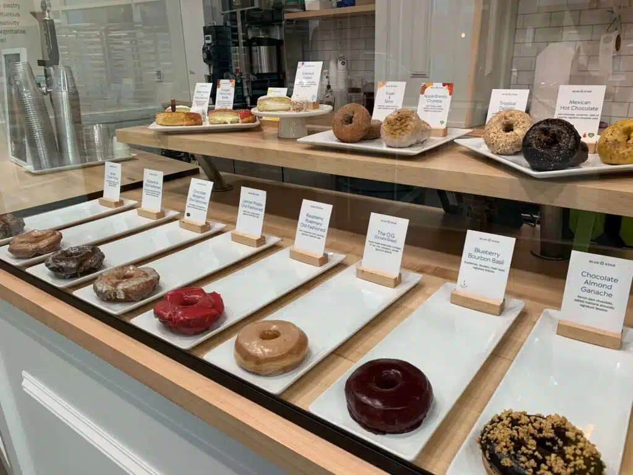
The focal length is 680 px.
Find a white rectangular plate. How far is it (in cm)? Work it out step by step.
Pixel: (322, 323)
Edge pixels: (231, 372), (417, 273)
Span in the image = sqrt((417 - 231)^2 + (372 - 273)^2) = 211 px
True span ≈ 28.2 cm
Depth = focal length * true span / span in the image = 680 * 28.2 / 211 = 90.9 cm
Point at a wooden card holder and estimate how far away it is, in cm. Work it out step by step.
Pixel: (589, 334)
Edge pixels: (557, 326), (622, 342)
Span in the image = sqrt((622 - 557)^2 + (342 - 326)^2) = 67 px
True span ≈ 8.0 cm
Depth = focal length * true span / span in the image = 680 * 8.0 / 67 = 81.2 cm
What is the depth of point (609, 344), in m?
0.799
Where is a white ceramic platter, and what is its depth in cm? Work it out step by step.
Pixel: (245, 293)
Edge pixels: (156, 335), (344, 255)
Span in the image = sqrt((344 - 156)^2 + (335 - 255)^2) = 204 px
True span ≈ 29.9 cm
Depth = focal length * true span / span in the image = 680 * 29.9 / 204 = 99.7 cm
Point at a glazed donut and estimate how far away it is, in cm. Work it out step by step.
Pixel: (388, 396)
Edge pixels: (345, 392), (432, 400)
Span in the image = sqrt((432 - 345)^2 + (400 - 392)^2) = 87 px
True span ≈ 9.2 cm
Depth = focal length * true span / span in the image = 680 * 9.2 / 87 = 71.9 cm
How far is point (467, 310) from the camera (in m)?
0.895
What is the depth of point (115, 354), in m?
0.899
